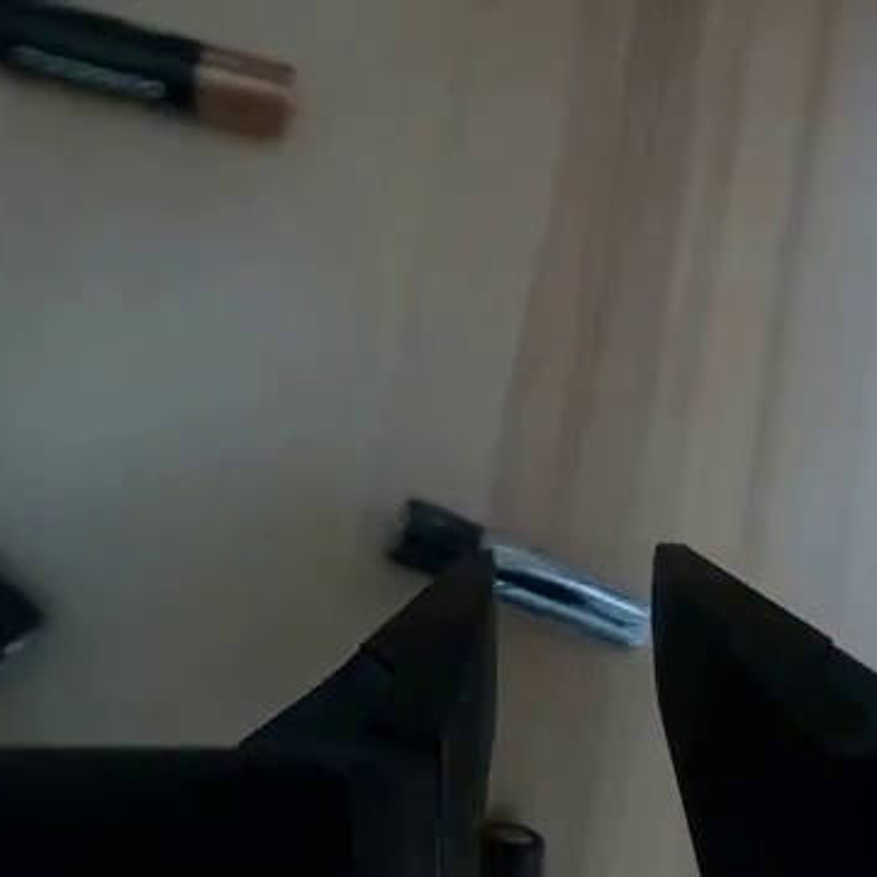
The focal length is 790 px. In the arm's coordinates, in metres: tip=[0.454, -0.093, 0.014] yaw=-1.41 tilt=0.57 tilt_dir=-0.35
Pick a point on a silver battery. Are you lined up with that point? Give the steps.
Silver battery: at (522, 578)
Where the gripper would land: (516, 575)
Error right in the image ≈ 0.001 m
Error up in the image ≈ -0.001 m
Image right, in the arm's axes = (cos(yaw), sin(yaw)) = (cos(-1.41), sin(-1.41)) = (0.160, -0.987)
Image up, in the arm's axes = (-sin(yaw), cos(yaw)) = (0.987, 0.160)
Move = error right * image right + error up * image up = 0.001 * (0.160, -0.987) + (-0.001) * (0.987, 0.160) = (-0.001, -0.001) m
New position = tip + move = (0.454, -0.093) + (-0.001, -0.001) = (0.453, -0.094) m
Length of the move = sqrt((-0.001)^2 + (-0.001)^2) = 0.001 m
Lined up (within 0.02 m)? 0.001 < 0.02, so yes
